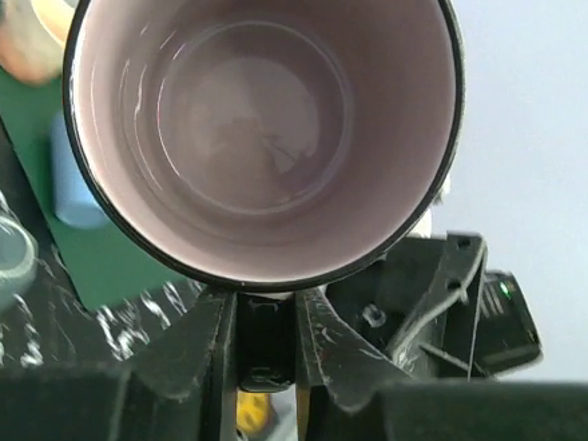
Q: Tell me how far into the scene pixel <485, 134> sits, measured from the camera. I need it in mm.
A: Somewhere near 778mm.
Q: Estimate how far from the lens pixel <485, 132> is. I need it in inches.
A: That's 30.6in.
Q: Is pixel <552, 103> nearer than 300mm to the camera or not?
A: No
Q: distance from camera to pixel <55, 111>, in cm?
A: I'd estimate 69.0cm.
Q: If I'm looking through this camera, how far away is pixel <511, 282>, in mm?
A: It's 371mm away.
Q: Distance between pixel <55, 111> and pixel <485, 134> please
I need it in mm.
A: Somewhere around 613mm.
